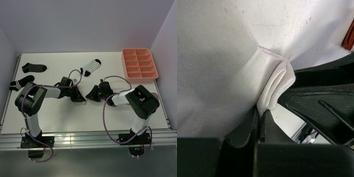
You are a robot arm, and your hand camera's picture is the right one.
The segment joining the surface at (x=238, y=55) and the plain white sock at pixel (x=273, y=81) has a length of 0.04 m.
The plain white sock at pixel (x=273, y=81) has a depth from the camera of 0.14 m.
The distance from the camera to the surface at (x=221, y=21) comes out to 0.08 m.
The surface at (x=217, y=7) lies at roughly 0.07 m from the camera.
The distance between the lens and the surface at (x=193, y=23) is 0.07 m.
The distance from the camera to the surface at (x=198, y=86) is 0.09 m.
Going straight from the surface at (x=221, y=21) to the surface at (x=198, y=86) covers 0.04 m.
The distance between the lens and the surface at (x=218, y=28) is 0.08 m.
